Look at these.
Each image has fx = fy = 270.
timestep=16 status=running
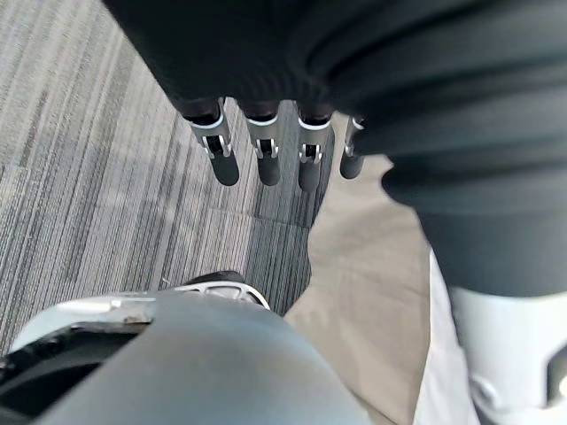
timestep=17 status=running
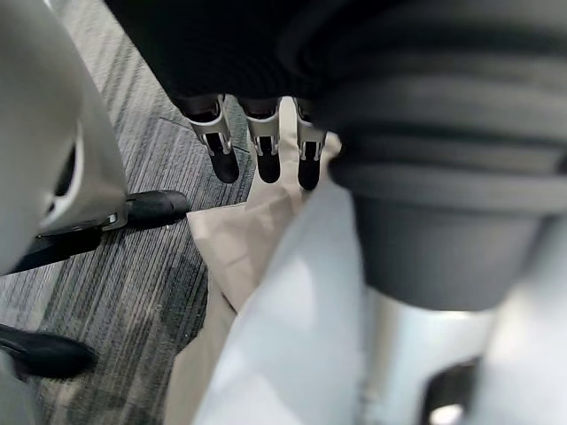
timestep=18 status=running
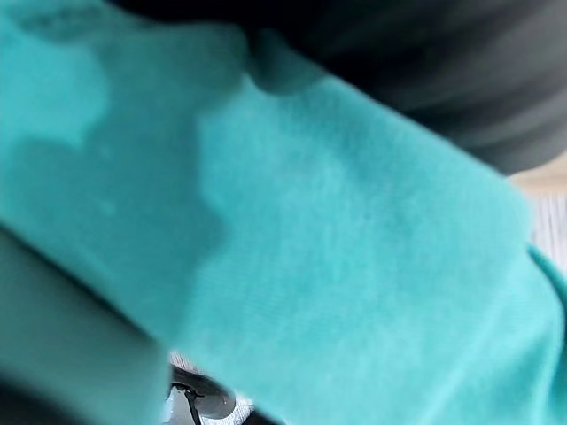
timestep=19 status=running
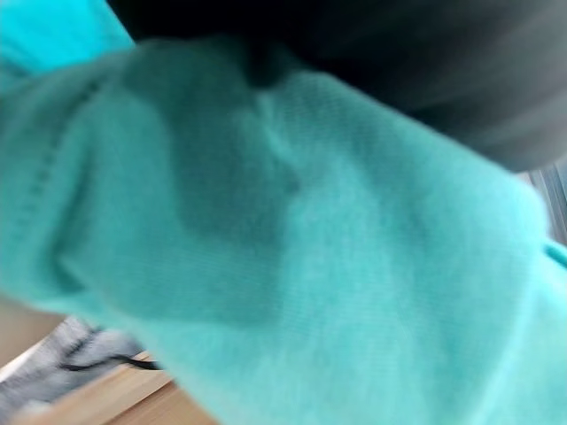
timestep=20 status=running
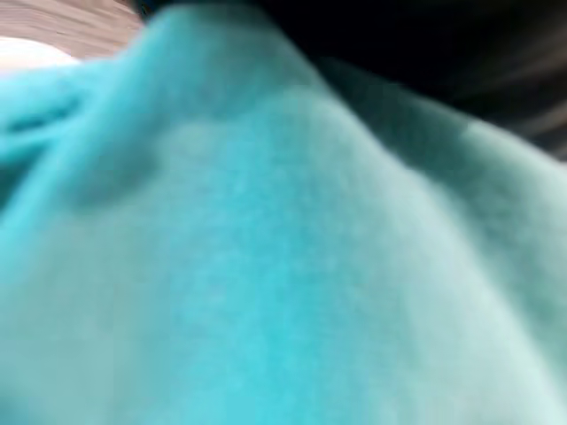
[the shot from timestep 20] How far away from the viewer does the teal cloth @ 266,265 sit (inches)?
1.9
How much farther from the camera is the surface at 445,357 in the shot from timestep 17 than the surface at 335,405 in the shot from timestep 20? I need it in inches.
0.8
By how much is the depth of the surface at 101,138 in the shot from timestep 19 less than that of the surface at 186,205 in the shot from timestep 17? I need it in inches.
18.9
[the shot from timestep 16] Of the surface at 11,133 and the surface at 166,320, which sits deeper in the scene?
surface at 11,133
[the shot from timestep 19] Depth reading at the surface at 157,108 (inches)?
2.2
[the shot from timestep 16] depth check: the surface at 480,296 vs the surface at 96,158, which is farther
surface at 96,158
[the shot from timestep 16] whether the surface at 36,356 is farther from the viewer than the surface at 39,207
no
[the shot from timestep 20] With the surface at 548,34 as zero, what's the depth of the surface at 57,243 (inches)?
-0.8
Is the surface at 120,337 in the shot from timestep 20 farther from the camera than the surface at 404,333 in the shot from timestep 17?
no
